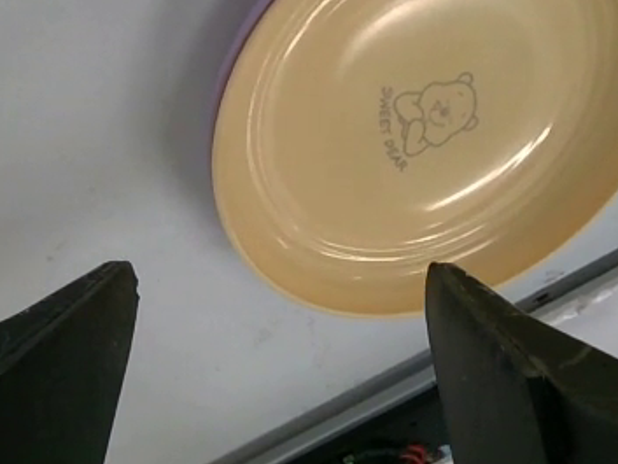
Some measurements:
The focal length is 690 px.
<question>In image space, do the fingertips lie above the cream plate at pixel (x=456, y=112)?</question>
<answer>No.</answer>
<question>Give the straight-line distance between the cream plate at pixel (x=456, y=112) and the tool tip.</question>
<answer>Close to 17.0cm.</answer>
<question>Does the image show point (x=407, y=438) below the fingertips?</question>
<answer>Yes.</answer>
